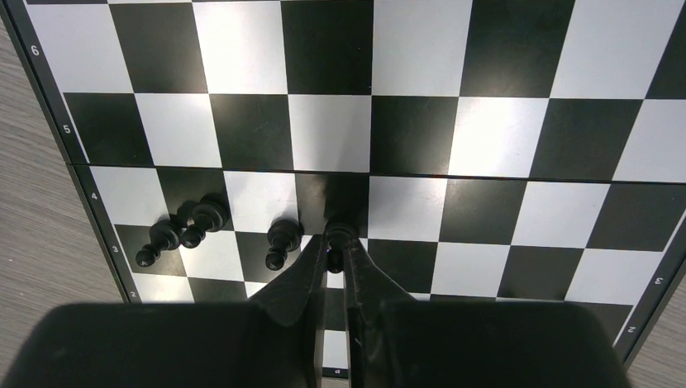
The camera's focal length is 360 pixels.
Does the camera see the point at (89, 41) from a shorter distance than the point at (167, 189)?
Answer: Yep
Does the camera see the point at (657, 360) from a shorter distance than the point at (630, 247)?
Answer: Nope
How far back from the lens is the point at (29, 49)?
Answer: 0.138 m
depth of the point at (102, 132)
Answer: 0.151 m
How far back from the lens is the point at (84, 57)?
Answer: 0.136 m
